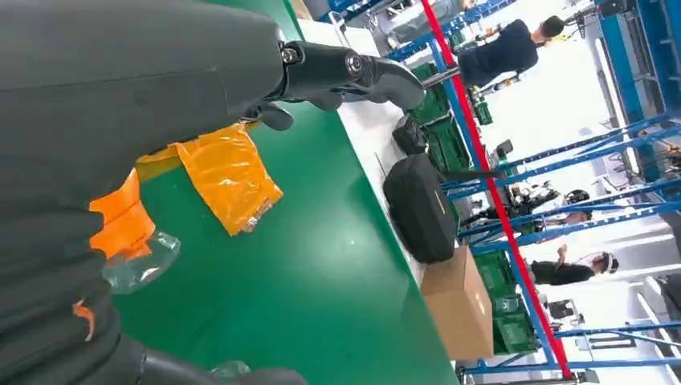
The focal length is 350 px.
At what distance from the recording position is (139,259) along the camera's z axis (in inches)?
10.48

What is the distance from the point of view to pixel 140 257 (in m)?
0.27

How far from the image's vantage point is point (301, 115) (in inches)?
26.13

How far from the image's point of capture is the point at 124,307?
0.940ft
